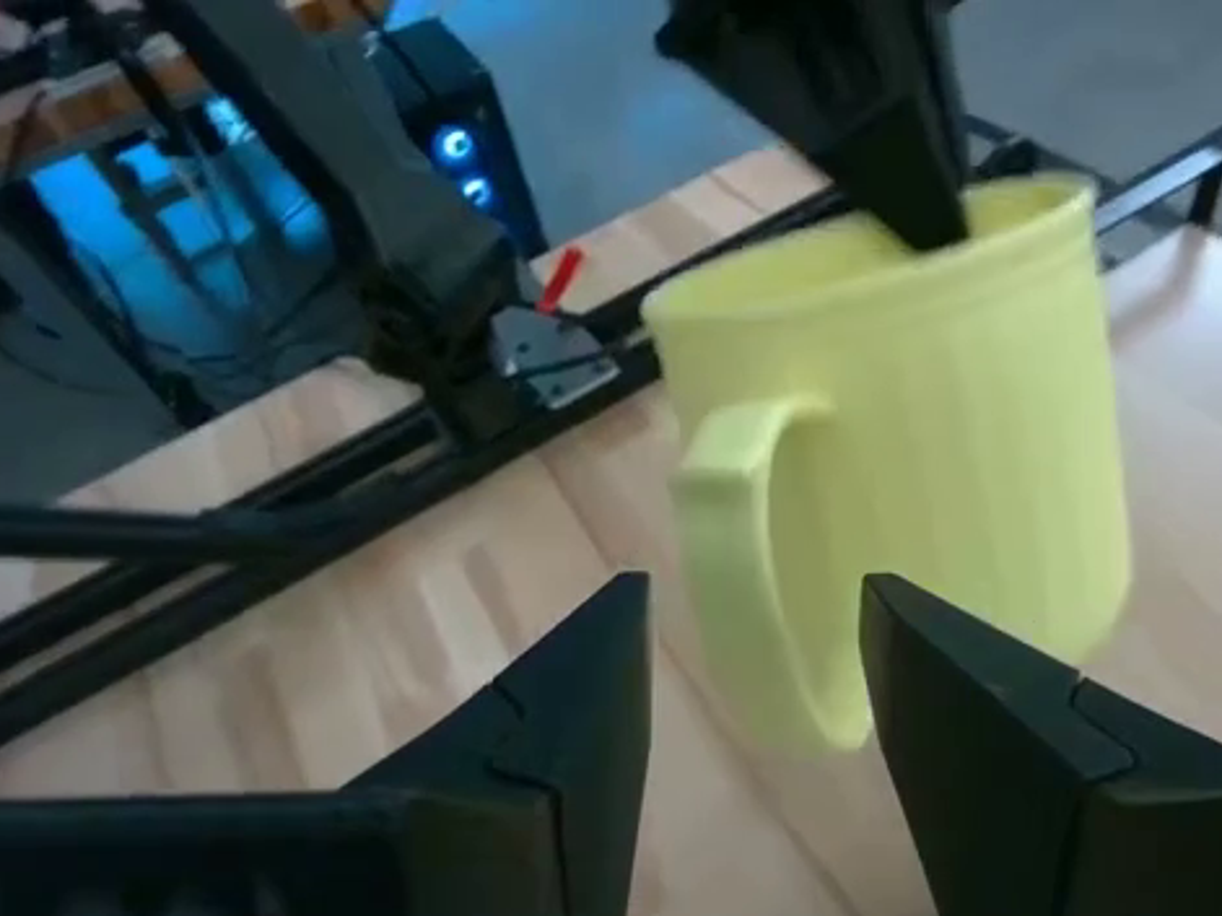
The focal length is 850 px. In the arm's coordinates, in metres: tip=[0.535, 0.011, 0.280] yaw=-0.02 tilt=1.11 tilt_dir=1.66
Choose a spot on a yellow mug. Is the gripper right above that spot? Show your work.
Yellow mug: at (893, 398)
Spot straight below the gripper: (800, 689)
Gap right in the picture ~ 0.020 m
Gap up in the picture ~ 0.036 m
Picture right, in the arm's axes = (cos(yaw), sin(yaw)) = (cos(-0.02), sin(-0.02)) = (1.000, -0.020)
Picture up, in the arm's axes = (-sin(yaw), cos(yaw)) = (0.020, 1.000)
Move = gap right * picture right + gap up * picture up = 0.020 * (1.000, -0.020) + 0.036 * (0.020, 1.000) = (0.021, 0.036) m
Goal = tip + move = (0.535, 0.011) + (0.021, 0.036) = (0.556, 0.047) m
Length of the move = sqrt(0.021**2 + 0.036**2) = 0.042 m
Lined up (within 0.02 m)? 0.042 >= 0.02, so no
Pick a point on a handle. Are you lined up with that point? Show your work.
Handle: at (738, 598)
Spot straight below the gripper: (800, 689)
Gap right in the picture ~ -0.007 m
Gap up in the picture ~ 0.009 m
Picture right, in the arm's axes = (cos(yaw), sin(yaw)) = (cos(-0.02), sin(-0.02)) = (1.000, -0.020)
Picture up, in the arm's axes = (-sin(yaw), cos(yaw)) = (0.020, 1.000)
Move = gap right * picture right + gap up * picture up = -0.007 * (1.000, -0.020) + 0.009 * (0.020, 1.000) = (-0.007, 0.009) m
Goal = tip + move = (0.535, 0.011) + (-0.007, 0.009) = (0.528, 0.020) m
Length of the move = sqrt((-0.007)**2 + 0.009**2) = 0.011 m
Lined up (within 0.02 m)? 0.011 < 0.02, so yes
